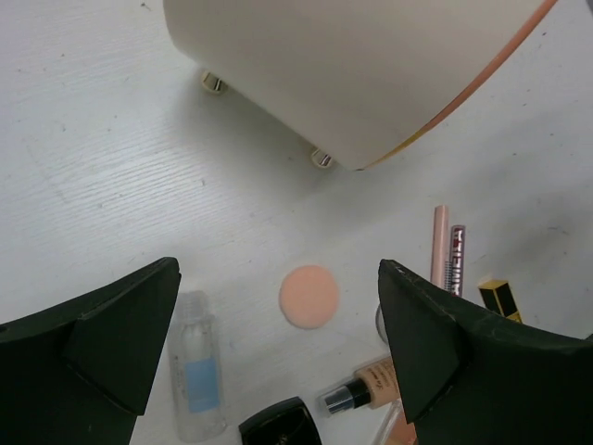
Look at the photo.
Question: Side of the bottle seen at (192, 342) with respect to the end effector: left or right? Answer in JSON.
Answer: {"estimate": "left"}

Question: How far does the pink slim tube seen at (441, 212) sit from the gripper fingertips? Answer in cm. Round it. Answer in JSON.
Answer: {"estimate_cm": 31}

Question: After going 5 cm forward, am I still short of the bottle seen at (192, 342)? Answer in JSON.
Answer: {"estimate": false}

